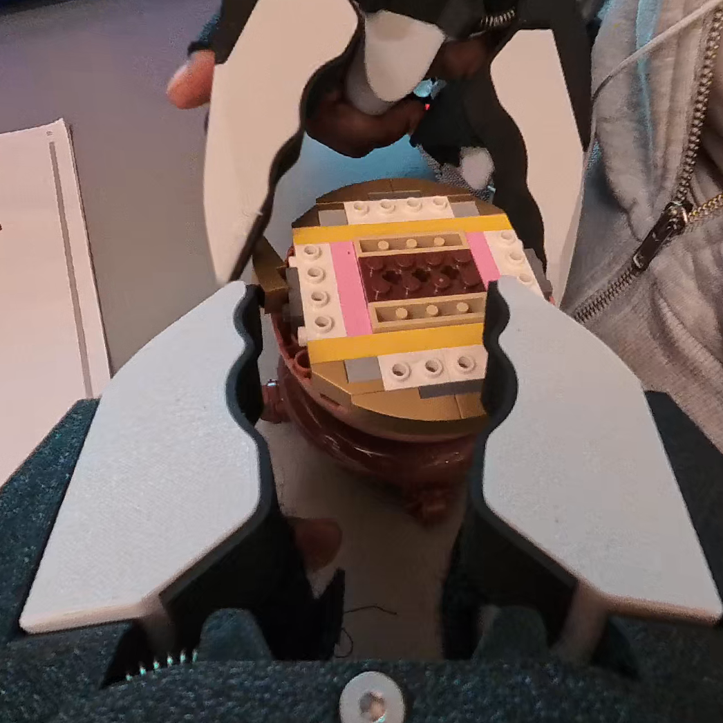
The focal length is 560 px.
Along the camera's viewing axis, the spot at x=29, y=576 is 68 millimeters out.
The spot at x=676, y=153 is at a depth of 185 millimeters.
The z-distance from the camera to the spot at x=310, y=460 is 185 millimeters.
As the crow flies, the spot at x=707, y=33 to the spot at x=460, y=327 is 141 millimeters.
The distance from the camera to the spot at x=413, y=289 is 143 millimeters.
